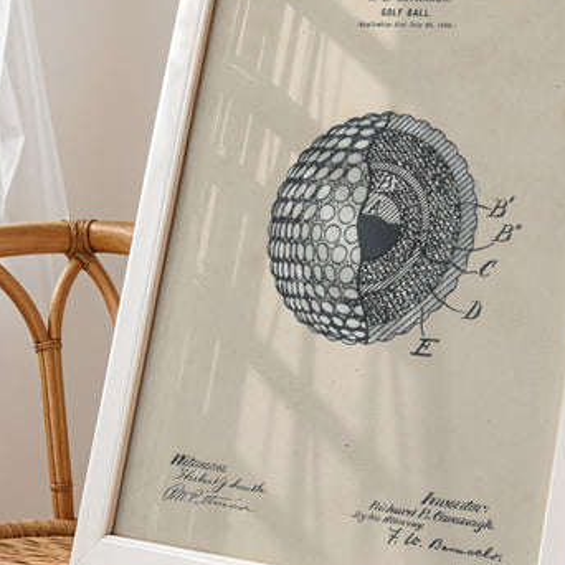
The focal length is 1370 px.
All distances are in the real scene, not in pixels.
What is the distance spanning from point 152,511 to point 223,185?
25 cm

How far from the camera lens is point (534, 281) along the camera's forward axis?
2.95 feet

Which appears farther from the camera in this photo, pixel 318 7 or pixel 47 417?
pixel 47 417

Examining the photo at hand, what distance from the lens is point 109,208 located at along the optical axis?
1.95m

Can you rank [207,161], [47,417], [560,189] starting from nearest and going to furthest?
[560,189] → [207,161] → [47,417]

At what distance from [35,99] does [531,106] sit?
98 centimetres

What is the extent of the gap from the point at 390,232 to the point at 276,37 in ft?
0.62

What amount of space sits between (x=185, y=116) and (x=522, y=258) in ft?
1.01

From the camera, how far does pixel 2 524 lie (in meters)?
1.17

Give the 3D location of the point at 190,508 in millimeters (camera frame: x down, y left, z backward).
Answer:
(162, 65, -1009)

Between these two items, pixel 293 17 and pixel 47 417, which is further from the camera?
pixel 47 417

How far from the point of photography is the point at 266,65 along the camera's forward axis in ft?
3.44

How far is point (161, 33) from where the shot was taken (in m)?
1.92

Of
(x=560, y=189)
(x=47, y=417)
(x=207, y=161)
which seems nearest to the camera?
(x=560, y=189)

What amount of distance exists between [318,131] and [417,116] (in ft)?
0.27

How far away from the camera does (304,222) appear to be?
1.01 meters

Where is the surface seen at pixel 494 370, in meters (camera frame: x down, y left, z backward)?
(0.06, -0.14, -0.91)

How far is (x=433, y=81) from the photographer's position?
0.97m

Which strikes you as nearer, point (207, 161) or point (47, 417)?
point (207, 161)

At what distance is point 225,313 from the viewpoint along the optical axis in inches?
40.5

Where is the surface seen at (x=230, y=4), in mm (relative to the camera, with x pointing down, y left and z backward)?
(-221, 42, -1079)

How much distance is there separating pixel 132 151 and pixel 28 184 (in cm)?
20

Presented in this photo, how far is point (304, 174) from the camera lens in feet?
3.33
